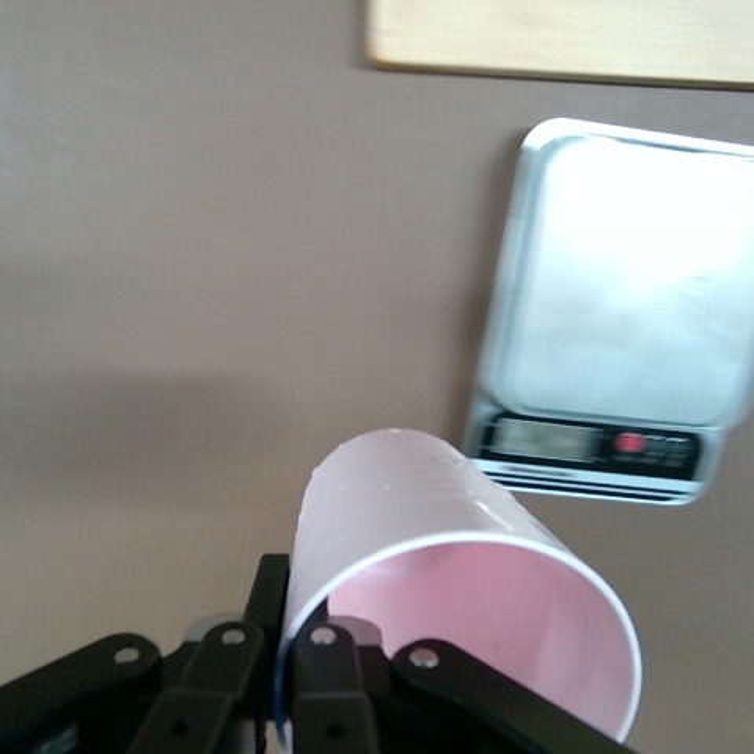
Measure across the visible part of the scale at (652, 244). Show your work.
True span ~ 20.1 cm
Edges: (604, 497), (676, 135)
Apparent span = sqrt((676 - 604)**2 + (497 - 135)**2) = 369 px
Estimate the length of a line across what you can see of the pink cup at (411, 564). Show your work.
True span ~ 7.6 cm
Edges: (296, 542), (623, 606)
Apparent span = sqrt((623 - 296)**2 + (606 - 542)**2) = 333 px
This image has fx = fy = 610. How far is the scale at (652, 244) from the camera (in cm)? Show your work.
Depth = focal length * true span / apparent span = 610 * 20.1 / 369 = 33.2 cm
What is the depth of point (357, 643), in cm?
12.6
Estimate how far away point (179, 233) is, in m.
0.333
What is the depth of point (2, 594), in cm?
39.0
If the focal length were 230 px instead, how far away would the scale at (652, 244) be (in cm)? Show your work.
Depth = focal length * true span / apparent span = 230 * 20.1 / 369 = 12.5 cm
